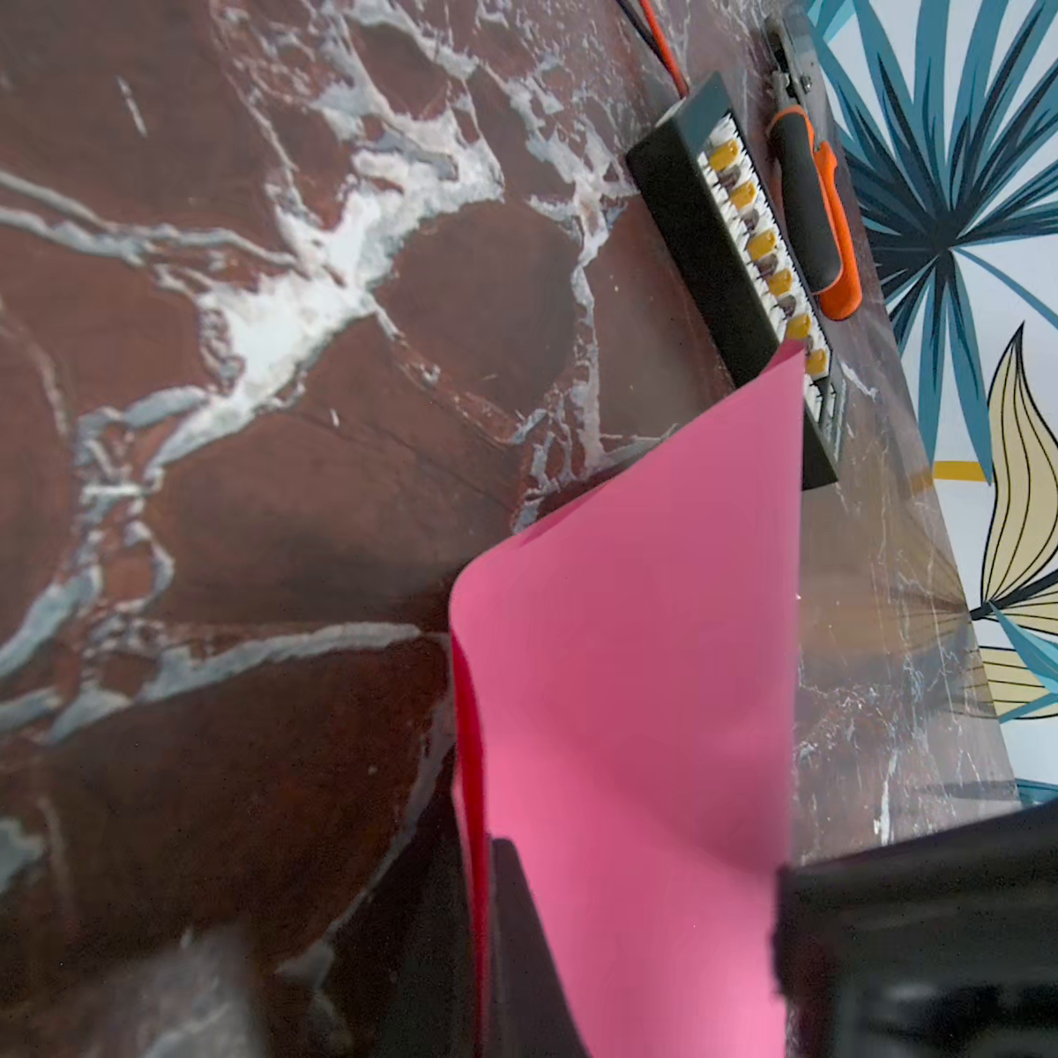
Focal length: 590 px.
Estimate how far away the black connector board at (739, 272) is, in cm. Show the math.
True span ≈ 14.3 cm
Edges: (669, 111), (832, 482)
Span in pixels = √((832 − 669)² + (482 − 111)²) = 405 px
Distance = focal length × true span / span in pixels = 590 × 14.3 / 405 = 20.8 cm
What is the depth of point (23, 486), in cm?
7.0
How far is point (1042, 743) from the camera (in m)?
0.522
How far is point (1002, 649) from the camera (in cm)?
52.8
